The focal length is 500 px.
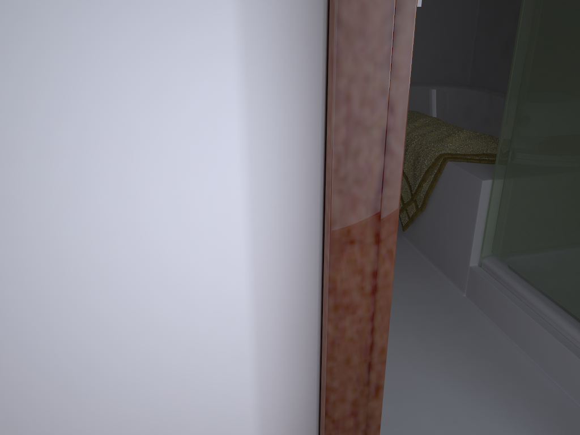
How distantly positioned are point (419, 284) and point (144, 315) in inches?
59.9

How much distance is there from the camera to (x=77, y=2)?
1.44ft

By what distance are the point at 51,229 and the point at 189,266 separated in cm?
15

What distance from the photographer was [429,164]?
1.95 meters

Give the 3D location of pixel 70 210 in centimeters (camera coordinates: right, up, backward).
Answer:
(-22, 1, -51)

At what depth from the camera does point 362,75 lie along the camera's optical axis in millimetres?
471

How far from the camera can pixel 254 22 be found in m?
0.48

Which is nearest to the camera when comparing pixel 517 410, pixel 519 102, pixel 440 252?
pixel 517 410

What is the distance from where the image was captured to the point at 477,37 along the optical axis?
332 centimetres

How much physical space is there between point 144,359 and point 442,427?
0.97m

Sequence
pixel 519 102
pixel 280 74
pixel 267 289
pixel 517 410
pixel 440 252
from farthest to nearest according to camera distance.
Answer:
pixel 440 252 > pixel 519 102 > pixel 517 410 > pixel 267 289 > pixel 280 74

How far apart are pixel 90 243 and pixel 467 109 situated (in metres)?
3.00

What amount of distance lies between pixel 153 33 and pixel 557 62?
1291mm

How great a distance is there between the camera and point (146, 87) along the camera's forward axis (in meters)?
0.48

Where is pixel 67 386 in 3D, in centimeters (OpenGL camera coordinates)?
(-26, -20, -59)

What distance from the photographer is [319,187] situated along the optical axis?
57cm

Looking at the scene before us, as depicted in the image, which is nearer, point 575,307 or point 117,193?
point 117,193

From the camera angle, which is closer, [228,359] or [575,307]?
[228,359]

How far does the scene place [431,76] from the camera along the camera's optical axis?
339 cm

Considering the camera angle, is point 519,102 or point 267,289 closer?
point 267,289

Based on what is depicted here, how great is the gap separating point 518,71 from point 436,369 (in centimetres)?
93

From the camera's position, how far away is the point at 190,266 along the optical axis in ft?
1.85

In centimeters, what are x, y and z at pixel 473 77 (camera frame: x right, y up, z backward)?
(125, 95, -341)
